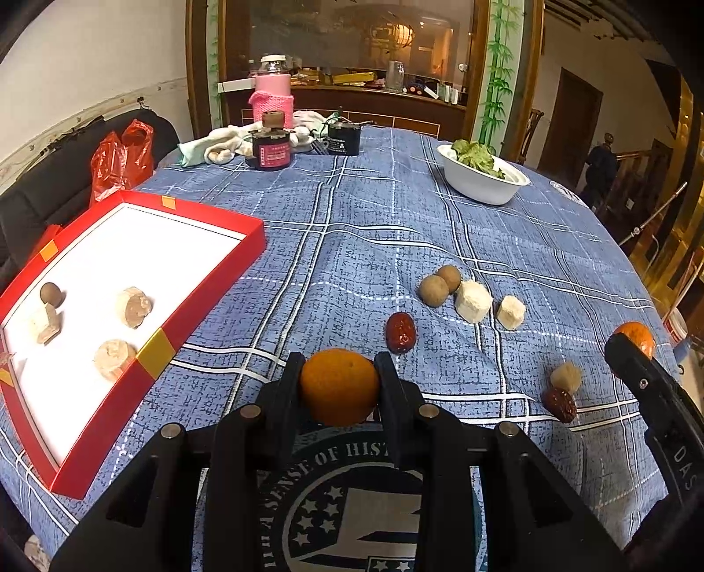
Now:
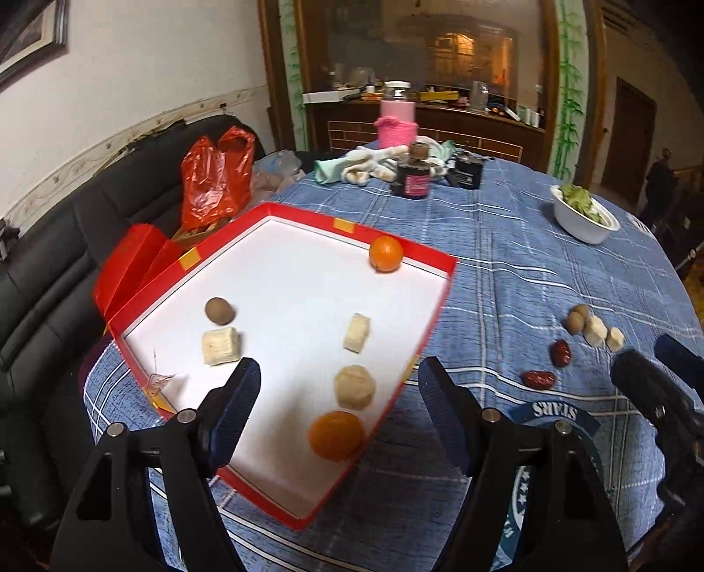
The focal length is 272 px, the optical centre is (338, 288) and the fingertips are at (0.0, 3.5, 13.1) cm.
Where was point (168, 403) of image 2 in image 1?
[15, 379]
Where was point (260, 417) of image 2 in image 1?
[55, 386]
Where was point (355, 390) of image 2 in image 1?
[108, 362]
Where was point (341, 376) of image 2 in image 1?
[101, 349]
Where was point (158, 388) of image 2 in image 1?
[5, 364]
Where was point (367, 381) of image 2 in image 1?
[121, 354]
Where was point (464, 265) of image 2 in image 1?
[291, 231]
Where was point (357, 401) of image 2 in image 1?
[109, 374]
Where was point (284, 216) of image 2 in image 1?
[131, 201]
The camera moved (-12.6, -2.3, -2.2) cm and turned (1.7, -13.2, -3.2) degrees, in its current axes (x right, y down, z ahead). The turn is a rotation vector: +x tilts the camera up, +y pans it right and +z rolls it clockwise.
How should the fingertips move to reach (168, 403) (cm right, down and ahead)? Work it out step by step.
Match in image 1: (15, 379)
Lens distortion: too large to triangulate
Estimated depth ≈ 17.1 cm
Right of the camera ≈ -13.5 cm
Down from the camera ≈ 9.2 cm
From the fingertips = (right, down, depth) − fingertips = (-13.5, 9.2, 17.1) − (0.0, 3.5, 13.1) = (-13.5, 5.7, 4.0) cm
Between the fingers? no
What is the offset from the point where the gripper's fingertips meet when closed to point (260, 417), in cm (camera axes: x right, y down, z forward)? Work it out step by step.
Match in image 1: (55, 386)
Lens distortion: too large to triangulate
Estimated depth ≈ 17.1 cm
Right of the camera ≈ -5.6 cm
Down from the camera ≈ 9.2 cm
From the fingertips = (right, down, depth) − fingertips = (-5.6, 9.2, 17.1) − (0.0, 3.5, 13.1) = (-5.6, 5.7, 4.0) cm
Between the fingers? no
